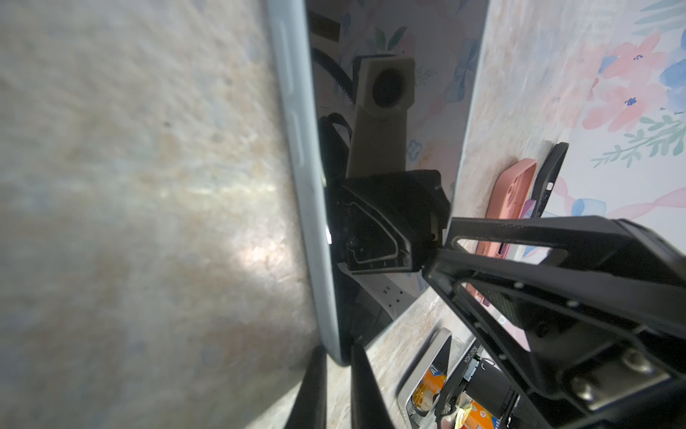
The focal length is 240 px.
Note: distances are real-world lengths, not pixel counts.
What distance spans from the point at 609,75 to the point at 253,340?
2.327ft

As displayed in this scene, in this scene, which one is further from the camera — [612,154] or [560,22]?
[612,154]

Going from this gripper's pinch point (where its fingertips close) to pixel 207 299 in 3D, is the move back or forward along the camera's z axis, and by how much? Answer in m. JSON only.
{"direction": "back", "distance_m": 0.038}

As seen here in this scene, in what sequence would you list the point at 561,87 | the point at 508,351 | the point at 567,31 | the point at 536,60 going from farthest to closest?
the point at 561,87 > the point at 567,31 > the point at 536,60 > the point at 508,351

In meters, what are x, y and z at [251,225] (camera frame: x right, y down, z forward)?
(-0.021, 0.001, 0.058)

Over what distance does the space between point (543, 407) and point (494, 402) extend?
1.234 feet

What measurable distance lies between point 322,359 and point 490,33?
0.147 m

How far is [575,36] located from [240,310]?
340 mm

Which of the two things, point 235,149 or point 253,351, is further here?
point 253,351

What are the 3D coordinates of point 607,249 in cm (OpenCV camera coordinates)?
(11.8, 1.2, 10.4)

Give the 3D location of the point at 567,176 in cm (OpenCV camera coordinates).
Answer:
(49.1, -8.6, 50.9)

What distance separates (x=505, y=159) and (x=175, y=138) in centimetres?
22.3

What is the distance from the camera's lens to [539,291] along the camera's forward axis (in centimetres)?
8.7

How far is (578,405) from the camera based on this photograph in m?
0.088

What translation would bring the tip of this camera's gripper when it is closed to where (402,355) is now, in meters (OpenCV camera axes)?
(0.048, 0.040, 0.077)

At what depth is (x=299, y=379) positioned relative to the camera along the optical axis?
93 mm

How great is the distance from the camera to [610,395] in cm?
8.3

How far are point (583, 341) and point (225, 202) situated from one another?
130 mm

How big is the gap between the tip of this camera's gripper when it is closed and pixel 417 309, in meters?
0.087

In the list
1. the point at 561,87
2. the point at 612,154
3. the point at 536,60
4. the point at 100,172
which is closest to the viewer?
the point at 100,172

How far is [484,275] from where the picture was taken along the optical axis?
0.310 feet

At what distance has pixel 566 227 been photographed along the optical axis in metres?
0.106

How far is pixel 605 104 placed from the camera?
17.90 inches

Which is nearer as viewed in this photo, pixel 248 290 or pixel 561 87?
pixel 248 290

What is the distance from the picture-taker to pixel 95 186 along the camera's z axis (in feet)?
0.123

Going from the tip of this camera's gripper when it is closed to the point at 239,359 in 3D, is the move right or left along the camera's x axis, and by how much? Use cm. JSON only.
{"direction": "left", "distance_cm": 2.7}

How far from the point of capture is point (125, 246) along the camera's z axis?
0.042 m
